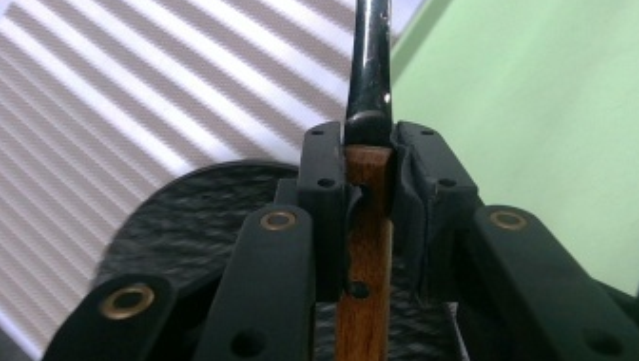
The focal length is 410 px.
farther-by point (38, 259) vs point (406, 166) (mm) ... 188
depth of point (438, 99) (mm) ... 206
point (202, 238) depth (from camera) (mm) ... 233
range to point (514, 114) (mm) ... 195
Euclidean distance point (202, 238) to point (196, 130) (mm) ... 66
